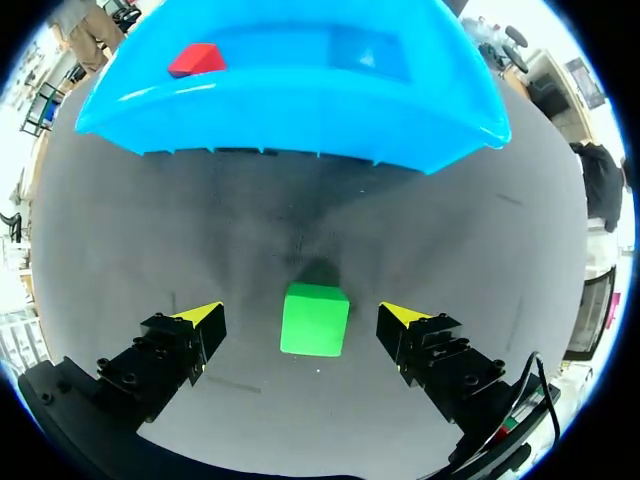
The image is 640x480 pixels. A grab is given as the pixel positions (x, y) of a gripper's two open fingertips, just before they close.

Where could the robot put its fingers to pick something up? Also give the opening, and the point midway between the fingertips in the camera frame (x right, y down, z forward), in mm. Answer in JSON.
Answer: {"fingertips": [[266, 308], [359, 315]], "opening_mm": 52, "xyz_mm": [3, 44, 111]}

